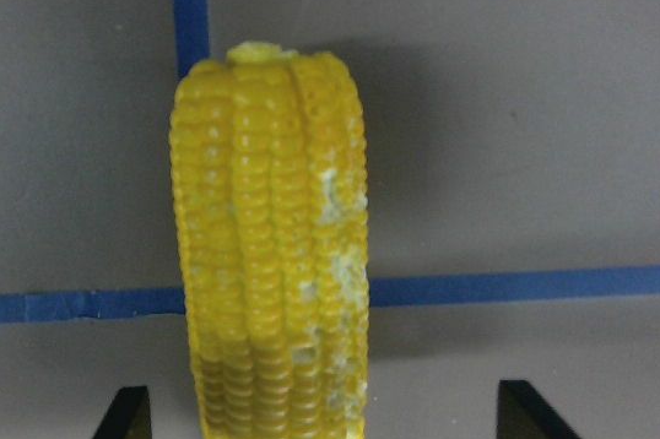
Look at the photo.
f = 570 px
1. How big is the sideways gap from the hand to the corn at x=268, y=135, and which way? (Unit: millimetres)
Left by 14 millimeters.
2. How much must you move, and which ways, to put your fingers on the blue tape at x=191, y=0?
A) left by 37 millimeters / up by 113 millimeters / forward by 21 millimeters
B) left by 37 millimeters / down by 113 millimeters / forward by 21 millimeters
C) right by 37 millimeters / up by 113 millimeters / forward by 21 millimeters
D) right by 37 millimeters / down by 113 millimeters / forward by 21 millimeters
A
3. In the wrist cam view, is the corn at x=268, y=135 up or down from where the gripper points, and by how much?
A) down by 73 millimeters
B) up by 73 millimeters
B
